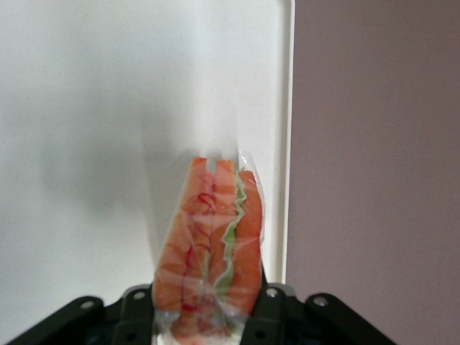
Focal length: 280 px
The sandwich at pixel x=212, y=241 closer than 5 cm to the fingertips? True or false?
true

